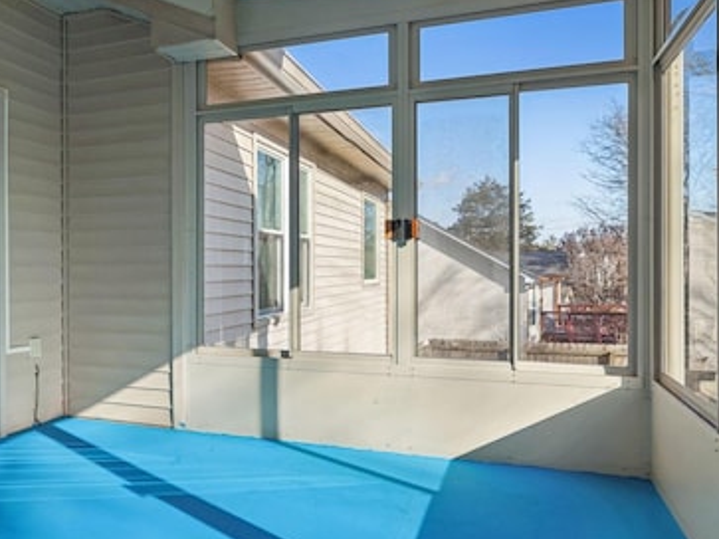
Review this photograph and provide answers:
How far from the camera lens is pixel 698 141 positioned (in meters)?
3.23

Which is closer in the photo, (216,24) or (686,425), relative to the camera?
(686,425)

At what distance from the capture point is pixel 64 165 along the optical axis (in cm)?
470

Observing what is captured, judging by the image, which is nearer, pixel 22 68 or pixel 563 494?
pixel 563 494

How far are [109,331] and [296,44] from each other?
232cm

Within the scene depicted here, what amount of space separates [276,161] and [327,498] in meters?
2.35

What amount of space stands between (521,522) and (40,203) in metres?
3.56

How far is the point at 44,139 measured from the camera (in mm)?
4542

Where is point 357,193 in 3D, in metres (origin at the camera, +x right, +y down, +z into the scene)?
(-0.03, -0.48, 4.43)

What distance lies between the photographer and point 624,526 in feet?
10.5

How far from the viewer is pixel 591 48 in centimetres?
397

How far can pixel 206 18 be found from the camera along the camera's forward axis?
4.07 meters

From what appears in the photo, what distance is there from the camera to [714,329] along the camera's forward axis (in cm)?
294

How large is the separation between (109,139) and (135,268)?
3.06ft

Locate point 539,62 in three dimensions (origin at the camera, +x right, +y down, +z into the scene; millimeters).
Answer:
(972, -1145, 4021)

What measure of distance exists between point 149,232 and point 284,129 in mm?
1152

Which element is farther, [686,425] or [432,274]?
[432,274]

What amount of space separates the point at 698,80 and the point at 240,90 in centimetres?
260

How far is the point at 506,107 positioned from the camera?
4.07m

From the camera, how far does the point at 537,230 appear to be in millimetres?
4007

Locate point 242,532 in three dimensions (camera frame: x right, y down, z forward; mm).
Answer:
(-501, 1116, 2886)
